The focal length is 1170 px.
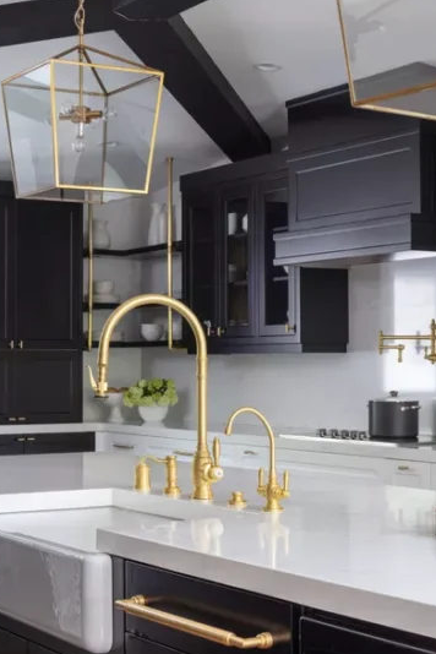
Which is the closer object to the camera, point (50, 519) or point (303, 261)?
point (50, 519)

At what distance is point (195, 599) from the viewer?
2215 mm

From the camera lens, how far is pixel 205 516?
9.25 feet

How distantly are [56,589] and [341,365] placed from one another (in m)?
4.13

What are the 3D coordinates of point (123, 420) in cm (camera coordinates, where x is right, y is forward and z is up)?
(-64, 788, -63)

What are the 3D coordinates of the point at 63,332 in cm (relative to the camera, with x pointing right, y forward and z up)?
(-103, 776, -4)

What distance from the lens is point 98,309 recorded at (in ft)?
26.2

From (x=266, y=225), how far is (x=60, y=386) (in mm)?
2047

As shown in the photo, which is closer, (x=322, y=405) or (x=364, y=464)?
(x=364, y=464)

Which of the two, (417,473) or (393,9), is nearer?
(393,9)

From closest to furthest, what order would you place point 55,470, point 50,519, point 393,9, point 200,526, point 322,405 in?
point 393,9 → point 200,526 → point 50,519 → point 55,470 → point 322,405

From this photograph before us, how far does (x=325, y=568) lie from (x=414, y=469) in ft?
10.7

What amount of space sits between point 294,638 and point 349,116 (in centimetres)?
408

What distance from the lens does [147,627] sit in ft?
7.75

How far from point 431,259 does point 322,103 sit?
945 millimetres

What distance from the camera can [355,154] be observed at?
5.66m

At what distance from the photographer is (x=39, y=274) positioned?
303 inches

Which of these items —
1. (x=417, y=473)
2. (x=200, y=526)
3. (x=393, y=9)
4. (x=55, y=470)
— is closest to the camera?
(x=393, y=9)

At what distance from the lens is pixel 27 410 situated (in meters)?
7.60

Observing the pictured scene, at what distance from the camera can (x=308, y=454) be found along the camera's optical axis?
5.81m

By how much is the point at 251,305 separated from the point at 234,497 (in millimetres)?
3676

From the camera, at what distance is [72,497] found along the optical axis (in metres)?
3.25

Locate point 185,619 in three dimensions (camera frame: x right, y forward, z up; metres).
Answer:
(-0.06, 2.21, -0.56)
